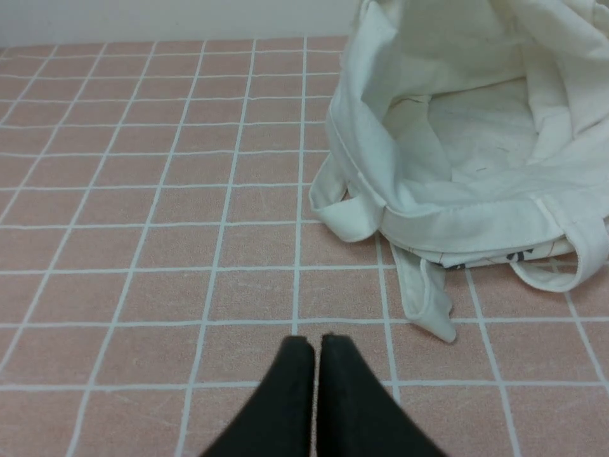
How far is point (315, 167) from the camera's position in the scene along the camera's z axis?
1.293ft

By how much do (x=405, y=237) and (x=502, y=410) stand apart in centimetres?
9.6

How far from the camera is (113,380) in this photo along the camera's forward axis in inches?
10.71

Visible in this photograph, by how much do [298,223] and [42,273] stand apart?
15.0 centimetres

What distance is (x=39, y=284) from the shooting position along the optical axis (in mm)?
320

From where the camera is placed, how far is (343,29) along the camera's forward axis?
1.786 feet

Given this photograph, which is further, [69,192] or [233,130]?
[233,130]

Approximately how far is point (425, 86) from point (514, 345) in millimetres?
210

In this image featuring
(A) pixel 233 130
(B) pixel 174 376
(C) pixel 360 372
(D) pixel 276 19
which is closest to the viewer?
(C) pixel 360 372

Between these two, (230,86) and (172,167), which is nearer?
(172,167)

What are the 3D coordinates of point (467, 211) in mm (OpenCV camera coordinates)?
(81, -9, 283)

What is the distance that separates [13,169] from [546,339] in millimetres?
357

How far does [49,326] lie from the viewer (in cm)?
29.7

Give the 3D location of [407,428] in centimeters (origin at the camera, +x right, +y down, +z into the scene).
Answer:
(1.4, 2.8, 8.0)

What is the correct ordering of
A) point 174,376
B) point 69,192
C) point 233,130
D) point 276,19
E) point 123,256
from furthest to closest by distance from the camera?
point 276,19 → point 233,130 → point 69,192 → point 123,256 → point 174,376

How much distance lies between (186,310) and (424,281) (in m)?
0.12

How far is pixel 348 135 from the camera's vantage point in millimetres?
298

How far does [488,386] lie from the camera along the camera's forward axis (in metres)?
0.26

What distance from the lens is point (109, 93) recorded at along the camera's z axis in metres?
0.48

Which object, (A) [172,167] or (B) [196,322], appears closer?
(B) [196,322]

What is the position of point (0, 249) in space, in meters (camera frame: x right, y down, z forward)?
(-0.180, 0.012, 0.342)

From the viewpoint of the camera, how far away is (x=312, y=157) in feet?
1.32

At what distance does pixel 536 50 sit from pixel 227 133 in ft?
0.73
